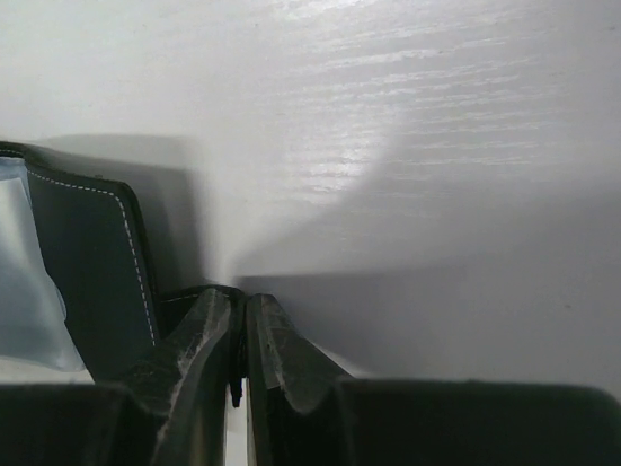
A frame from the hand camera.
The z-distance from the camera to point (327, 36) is 11.1 cm.
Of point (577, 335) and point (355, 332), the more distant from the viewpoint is point (355, 332).
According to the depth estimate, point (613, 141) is 9.6 cm from the camera.
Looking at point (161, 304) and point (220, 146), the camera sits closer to point (220, 146).
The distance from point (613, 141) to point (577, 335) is 4.2 cm.
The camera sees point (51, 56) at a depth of 15.1 cm.
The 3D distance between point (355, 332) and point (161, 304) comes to 6.5 cm.
